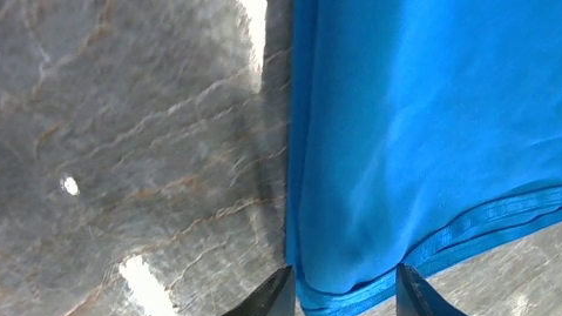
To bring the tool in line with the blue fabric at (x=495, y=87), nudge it right.
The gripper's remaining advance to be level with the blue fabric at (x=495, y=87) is seven centimetres.
